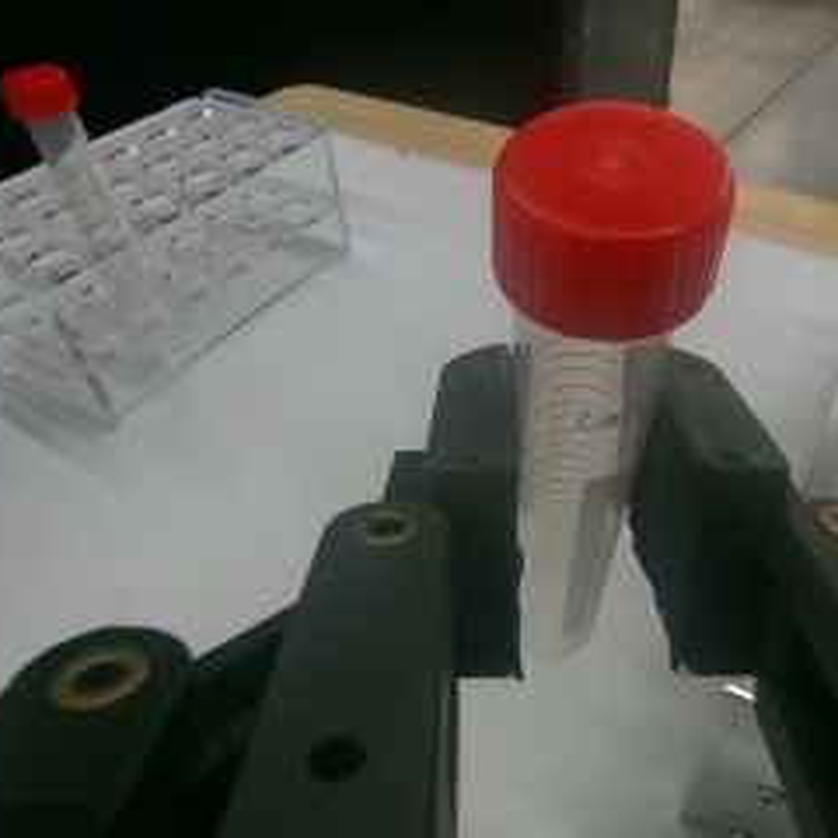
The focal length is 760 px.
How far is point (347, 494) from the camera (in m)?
0.283
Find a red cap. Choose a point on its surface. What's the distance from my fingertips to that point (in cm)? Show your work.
Where the fingertips would meet: at (579, 463), depth ≈ 11.2 cm
Red cap: at (40, 96), depth ≈ 24.8 cm
Ahead = object depth - fingertip depth = 24.8 - 11.2 = 13.6 cm
Right of the fingertips ≈ -16.7 cm
Down from the fingertips ≈ -11.3 cm
Straight-line distance = sqrt(ahead^2 + right^2 + down^2) = sqrt(13.6^2 + (-16.7)^2 + (-11.3)^2) = 24.3 cm
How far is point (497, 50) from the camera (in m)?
1.432
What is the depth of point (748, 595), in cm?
8.0
